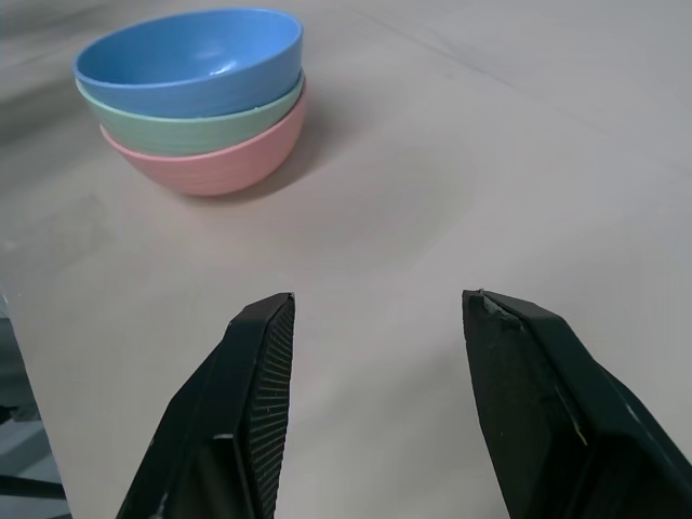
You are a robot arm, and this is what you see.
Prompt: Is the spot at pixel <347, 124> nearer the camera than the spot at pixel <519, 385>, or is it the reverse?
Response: spot at pixel <519, 385>

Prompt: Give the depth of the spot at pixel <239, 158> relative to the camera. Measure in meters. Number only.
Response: 0.242

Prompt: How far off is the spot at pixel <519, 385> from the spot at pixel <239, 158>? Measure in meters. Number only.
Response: 0.207

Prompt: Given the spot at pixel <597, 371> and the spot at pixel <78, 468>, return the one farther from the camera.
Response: spot at pixel <78, 468>

